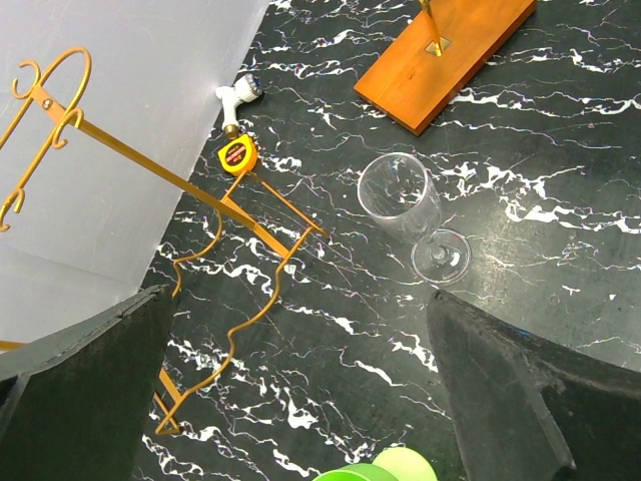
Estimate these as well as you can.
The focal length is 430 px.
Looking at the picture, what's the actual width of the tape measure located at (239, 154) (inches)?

2.4

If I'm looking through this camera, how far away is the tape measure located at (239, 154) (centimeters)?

66.7

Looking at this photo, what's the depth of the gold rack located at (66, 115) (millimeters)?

319

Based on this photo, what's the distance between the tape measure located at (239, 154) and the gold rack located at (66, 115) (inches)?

14.1

